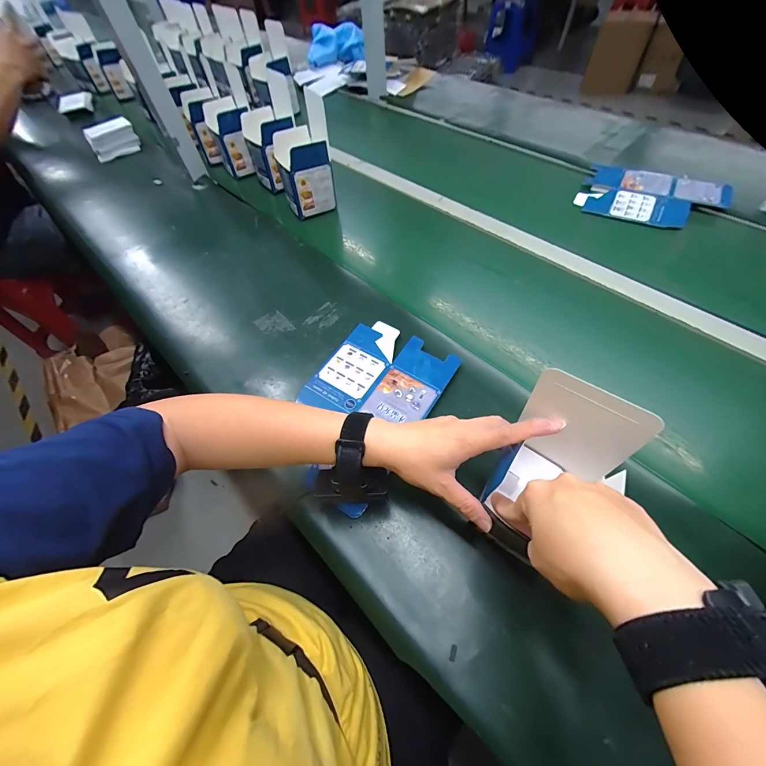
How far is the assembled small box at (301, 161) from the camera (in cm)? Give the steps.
Edge pixels: (306, 86), (321, 214)
Real span ~ 25.4 cm
Apparent span = sqrt((321 - 306)**2 + (214 - 86)**2) = 129 px
Focal length ~ 330 px
Depth = focal length * real span / apparent span = 330 * 25.4 / 129 = 65.0 cm
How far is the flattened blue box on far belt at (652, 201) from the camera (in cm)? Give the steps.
Edge pixels: (583, 185), (725, 209)
Real span ~ 27.5 cm
Apparent span = sqrt((725 - 583)**2 + (209 - 185)**2) = 144 px
Depth = focal length * real span / apparent span = 330 * 27.5 / 144 = 63.0 cm
